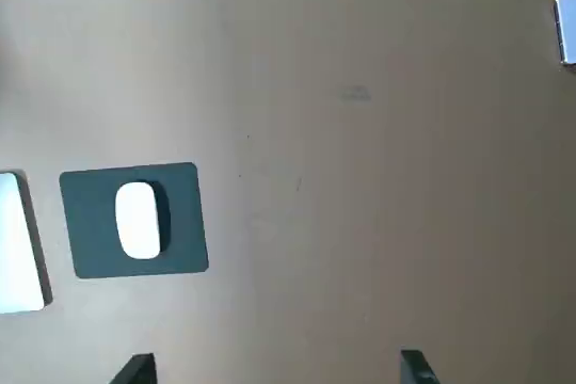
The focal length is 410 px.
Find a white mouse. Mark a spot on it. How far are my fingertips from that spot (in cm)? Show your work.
Where the fingertips would meet: at (281, 354), depth ≈ 15.6 cm
White mouse: at (136, 197), depth ≈ 59.1 cm
Forward = object depth - fingertip depth = 59.1 - 15.6 = 43.5 cm
Right of the fingertips ≈ -23.3 cm
Down from the fingertips ≈ -7.2 cm
Straight-line distance = √(forward² + right² + down²) = √(43.5² + (-23.3)² + (-7.2)²) = 49.9 cm
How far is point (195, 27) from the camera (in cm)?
56.3
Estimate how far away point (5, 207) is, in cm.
61.7
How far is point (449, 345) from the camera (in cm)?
61.5
